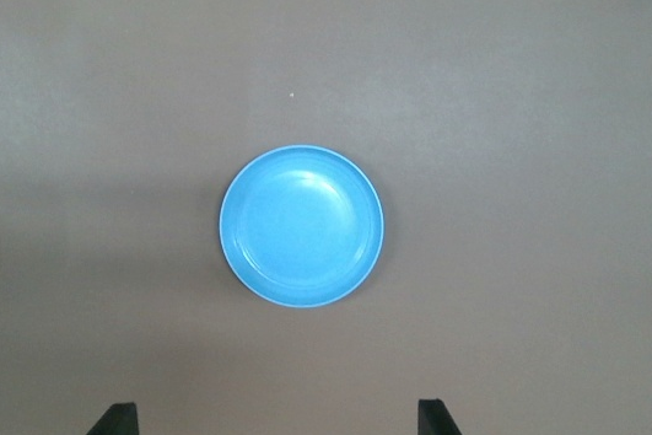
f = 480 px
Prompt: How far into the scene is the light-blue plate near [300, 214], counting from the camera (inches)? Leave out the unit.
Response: 23.0

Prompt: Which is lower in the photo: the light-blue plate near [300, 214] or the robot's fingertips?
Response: the robot's fingertips

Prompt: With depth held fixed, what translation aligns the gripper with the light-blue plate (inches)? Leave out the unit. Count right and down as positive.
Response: [+0.1, -1.4]

